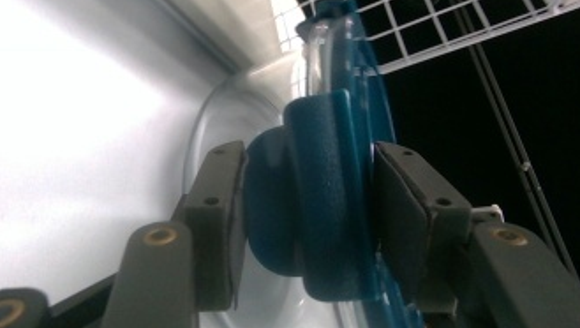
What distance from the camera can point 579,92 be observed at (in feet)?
3.535

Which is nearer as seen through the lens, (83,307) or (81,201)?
(83,307)

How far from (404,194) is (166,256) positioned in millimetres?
51

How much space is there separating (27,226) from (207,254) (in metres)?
0.048

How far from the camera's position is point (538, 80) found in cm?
110.9

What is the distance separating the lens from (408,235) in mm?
83

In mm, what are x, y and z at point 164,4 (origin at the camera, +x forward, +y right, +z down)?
(169, -57, -73)

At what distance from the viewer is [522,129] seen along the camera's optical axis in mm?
1064

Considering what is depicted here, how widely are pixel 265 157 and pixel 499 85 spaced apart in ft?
3.956

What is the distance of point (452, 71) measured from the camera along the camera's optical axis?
1.180m

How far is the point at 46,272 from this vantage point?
9.1 centimetres

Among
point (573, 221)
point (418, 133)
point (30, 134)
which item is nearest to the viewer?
point (30, 134)

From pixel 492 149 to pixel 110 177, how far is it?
1135 mm

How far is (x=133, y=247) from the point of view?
6.5 cm

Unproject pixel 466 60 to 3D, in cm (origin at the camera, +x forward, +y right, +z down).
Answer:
(117.6, 53.5, -31.5)

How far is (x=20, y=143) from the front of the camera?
0.300 ft

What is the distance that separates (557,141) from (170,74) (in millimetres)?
1159

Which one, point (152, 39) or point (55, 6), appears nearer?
point (55, 6)

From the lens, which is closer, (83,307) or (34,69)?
(83,307)

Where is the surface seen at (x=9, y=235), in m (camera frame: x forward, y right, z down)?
(0.084, -0.064, 0.016)

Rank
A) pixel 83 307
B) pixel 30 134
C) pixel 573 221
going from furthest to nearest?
1. pixel 573 221
2. pixel 30 134
3. pixel 83 307

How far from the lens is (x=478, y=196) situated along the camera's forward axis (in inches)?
41.43

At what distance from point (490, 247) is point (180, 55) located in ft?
0.504
